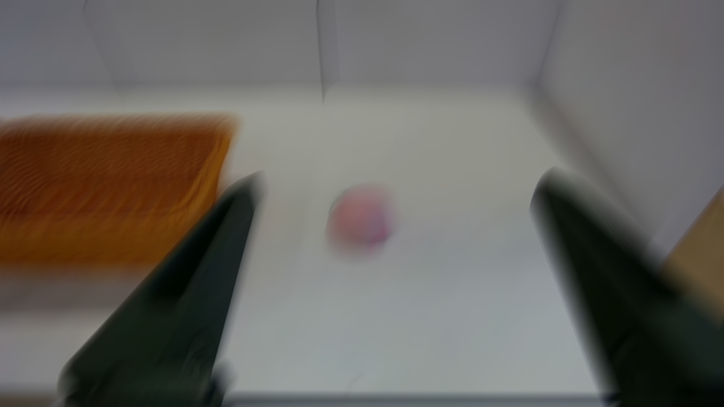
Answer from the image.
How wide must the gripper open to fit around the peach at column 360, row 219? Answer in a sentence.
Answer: The peach at column 360, row 219 is approximately 6.5 cm in width.
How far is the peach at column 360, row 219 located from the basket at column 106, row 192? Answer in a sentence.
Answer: The peach at column 360, row 219 and the basket at column 106, row 192 are 34.8 cm apart.
